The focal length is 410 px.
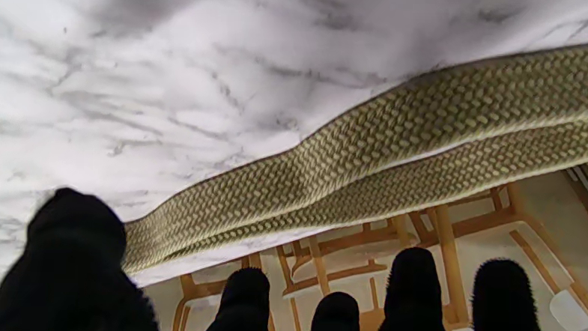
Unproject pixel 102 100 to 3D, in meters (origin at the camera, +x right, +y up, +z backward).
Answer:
(-0.072, 0.024, -0.159)

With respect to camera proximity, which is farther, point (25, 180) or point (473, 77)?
point (25, 180)

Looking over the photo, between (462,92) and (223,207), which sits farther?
(223,207)

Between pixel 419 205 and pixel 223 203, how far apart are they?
11.8cm

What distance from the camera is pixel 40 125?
0.17 meters

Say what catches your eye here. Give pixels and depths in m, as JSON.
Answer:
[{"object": "belt", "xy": [422, 142], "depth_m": 0.176}]

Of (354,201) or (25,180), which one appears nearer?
(25,180)

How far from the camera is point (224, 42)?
0.14 m

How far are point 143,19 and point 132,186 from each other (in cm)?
12.6

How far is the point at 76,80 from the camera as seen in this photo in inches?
5.76

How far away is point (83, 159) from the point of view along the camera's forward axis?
196mm

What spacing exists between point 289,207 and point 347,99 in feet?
0.21

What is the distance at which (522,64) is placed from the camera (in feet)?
0.57

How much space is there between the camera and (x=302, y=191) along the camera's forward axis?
211 millimetres

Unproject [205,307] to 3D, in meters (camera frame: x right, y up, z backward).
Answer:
(-0.137, -0.221, -0.630)

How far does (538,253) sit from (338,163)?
0.45 meters

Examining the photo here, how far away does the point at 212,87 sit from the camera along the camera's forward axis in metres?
0.16

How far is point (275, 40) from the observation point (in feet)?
0.47
